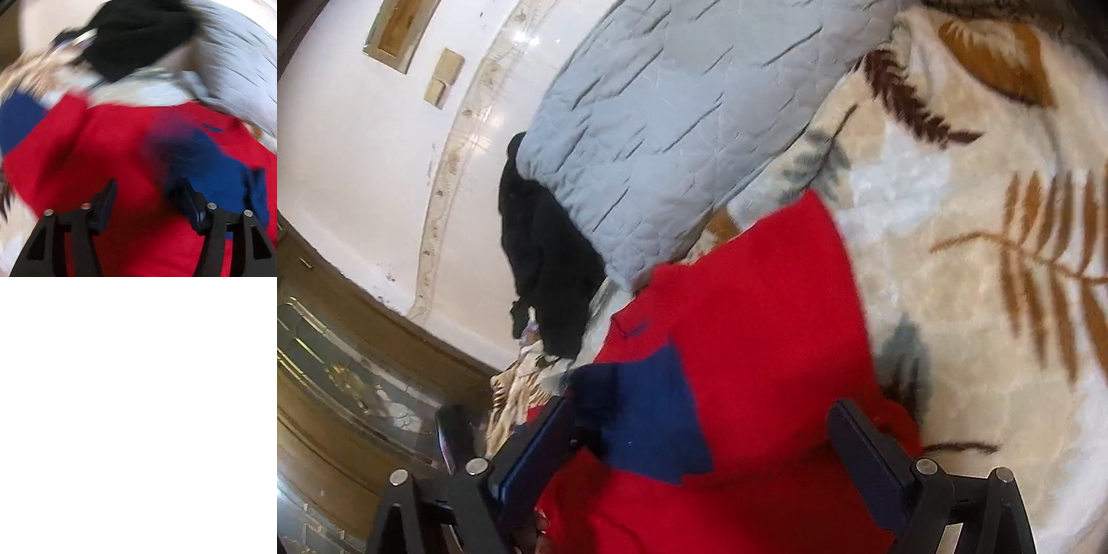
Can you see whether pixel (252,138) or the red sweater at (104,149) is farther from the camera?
pixel (252,138)
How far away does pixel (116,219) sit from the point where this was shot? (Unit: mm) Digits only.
101
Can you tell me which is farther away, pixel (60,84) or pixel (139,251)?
pixel (60,84)
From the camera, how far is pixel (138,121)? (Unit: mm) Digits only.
166
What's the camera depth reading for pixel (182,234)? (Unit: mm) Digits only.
96
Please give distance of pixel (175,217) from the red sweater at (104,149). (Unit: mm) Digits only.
102
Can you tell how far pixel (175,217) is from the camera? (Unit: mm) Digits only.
105
